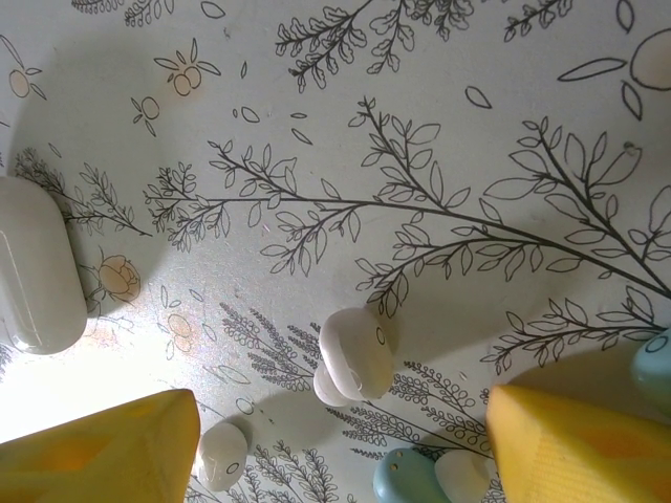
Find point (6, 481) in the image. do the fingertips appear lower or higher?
higher

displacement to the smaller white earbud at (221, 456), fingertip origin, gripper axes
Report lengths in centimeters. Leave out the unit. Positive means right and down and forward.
-3.6, 3.5, 1.5

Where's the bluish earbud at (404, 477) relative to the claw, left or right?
right

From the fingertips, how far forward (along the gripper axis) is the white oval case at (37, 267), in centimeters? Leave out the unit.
4.1

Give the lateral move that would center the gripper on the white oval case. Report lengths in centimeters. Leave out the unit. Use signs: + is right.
-9.3

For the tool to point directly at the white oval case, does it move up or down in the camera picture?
up

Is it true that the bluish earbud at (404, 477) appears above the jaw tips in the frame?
no

